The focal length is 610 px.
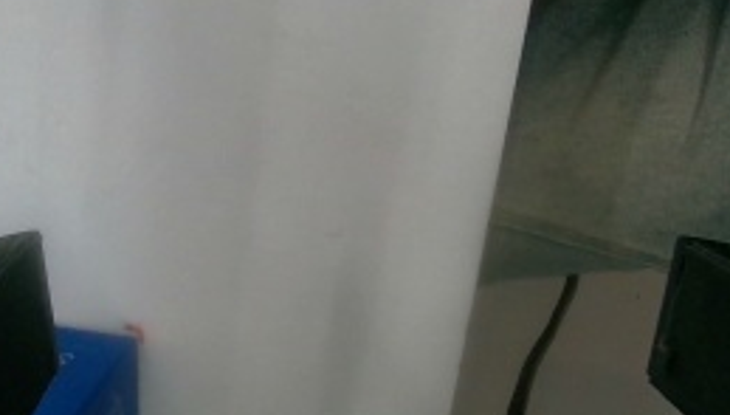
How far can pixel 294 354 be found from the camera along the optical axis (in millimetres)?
267

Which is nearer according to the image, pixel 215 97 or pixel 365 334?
pixel 215 97

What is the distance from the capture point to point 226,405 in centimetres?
27.3

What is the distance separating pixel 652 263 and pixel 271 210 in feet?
0.86

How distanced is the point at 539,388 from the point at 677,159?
789mm

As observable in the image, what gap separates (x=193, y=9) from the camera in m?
0.23

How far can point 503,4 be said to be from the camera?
232 mm

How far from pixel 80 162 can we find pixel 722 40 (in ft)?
1.11

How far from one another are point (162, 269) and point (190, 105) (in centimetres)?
7.2

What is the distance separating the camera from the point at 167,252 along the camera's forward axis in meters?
0.26

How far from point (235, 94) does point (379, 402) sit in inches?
5.79

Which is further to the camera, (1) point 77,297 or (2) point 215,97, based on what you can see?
(1) point 77,297

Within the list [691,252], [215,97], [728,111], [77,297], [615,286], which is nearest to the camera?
[691,252]

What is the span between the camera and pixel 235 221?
9.90 inches

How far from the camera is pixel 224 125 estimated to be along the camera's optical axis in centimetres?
24.2

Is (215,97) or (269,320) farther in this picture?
(269,320)

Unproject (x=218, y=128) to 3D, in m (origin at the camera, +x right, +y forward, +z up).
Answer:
(-0.059, 0.242, 0.032)

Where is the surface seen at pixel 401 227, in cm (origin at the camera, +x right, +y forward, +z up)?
(1.4, 25.3, -0.8)

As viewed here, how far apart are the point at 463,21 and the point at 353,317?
0.413 feet

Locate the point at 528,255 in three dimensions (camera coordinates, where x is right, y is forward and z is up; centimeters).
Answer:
(10.2, 40.4, -3.1)

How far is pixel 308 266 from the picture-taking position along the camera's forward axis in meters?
0.26

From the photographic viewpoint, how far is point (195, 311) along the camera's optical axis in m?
0.26

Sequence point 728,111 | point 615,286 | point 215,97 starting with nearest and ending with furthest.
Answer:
1. point 215,97
2. point 728,111
3. point 615,286
